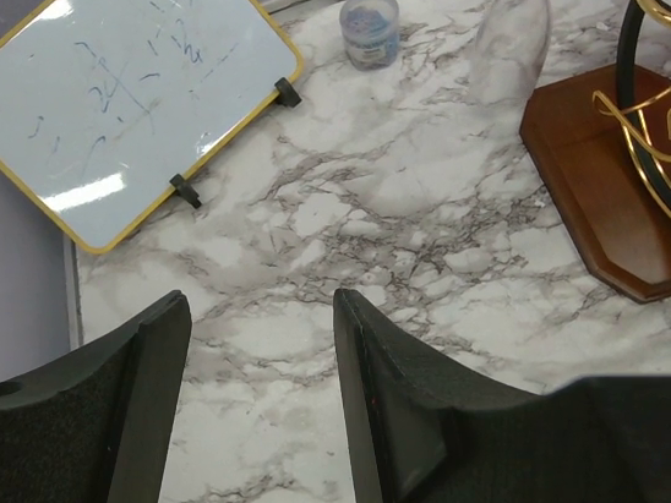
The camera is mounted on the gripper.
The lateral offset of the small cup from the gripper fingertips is 98 millimetres to the right.
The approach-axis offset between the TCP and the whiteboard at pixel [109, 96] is 330 millimetres.
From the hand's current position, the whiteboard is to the left.
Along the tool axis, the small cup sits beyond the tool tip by 402 millimetres.
